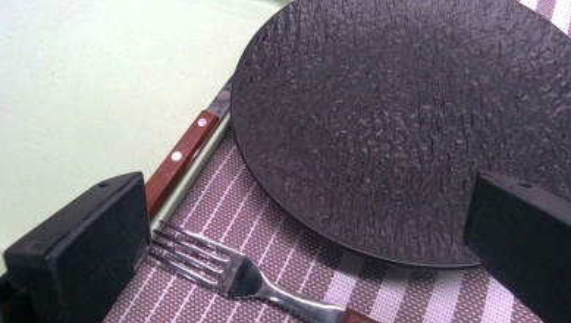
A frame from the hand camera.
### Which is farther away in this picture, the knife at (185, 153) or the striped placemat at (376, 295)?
the knife

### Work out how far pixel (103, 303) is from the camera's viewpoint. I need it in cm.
6.7 cm

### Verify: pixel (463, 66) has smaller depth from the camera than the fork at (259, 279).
no

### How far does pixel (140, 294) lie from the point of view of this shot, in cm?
16.7 cm

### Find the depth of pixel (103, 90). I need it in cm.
23.7 cm

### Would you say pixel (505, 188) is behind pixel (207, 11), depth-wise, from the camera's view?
no

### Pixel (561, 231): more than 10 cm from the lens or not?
no

